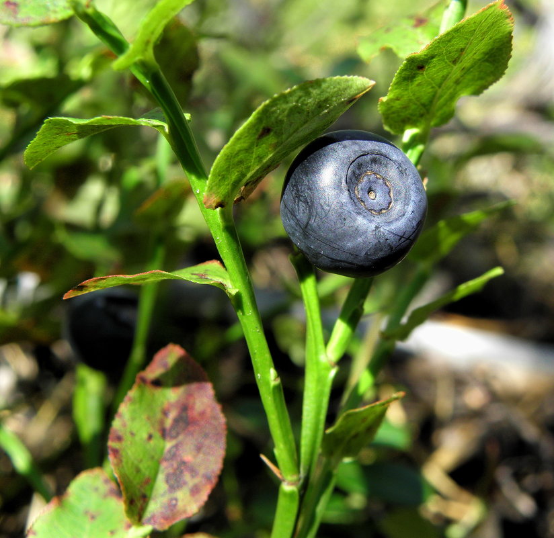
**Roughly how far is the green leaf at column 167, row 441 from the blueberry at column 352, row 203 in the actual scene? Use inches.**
0.8 inches

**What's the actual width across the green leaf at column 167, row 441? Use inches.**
0.3 inches

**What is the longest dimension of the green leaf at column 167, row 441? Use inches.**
0.5 inches

